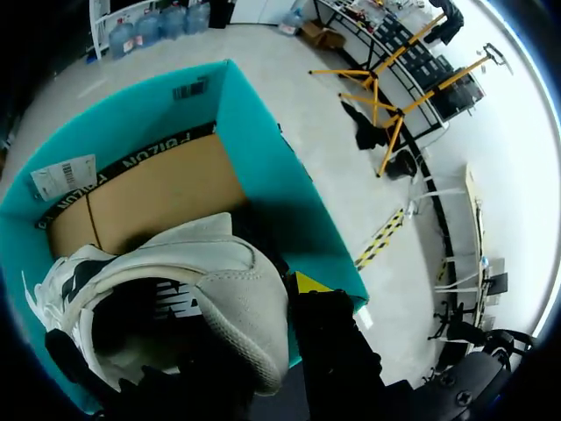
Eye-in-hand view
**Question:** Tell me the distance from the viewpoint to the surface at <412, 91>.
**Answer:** About 1.539 m.

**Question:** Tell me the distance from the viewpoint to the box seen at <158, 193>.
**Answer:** About 0.227 m.

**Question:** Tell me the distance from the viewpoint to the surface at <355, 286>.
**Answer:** About 0.146 m.

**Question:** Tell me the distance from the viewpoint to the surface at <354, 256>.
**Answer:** About 1.283 m.

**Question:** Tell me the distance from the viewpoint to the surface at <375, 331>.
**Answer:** About 1.236 m.

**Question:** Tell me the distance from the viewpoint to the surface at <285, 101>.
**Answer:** About 1.378 m.

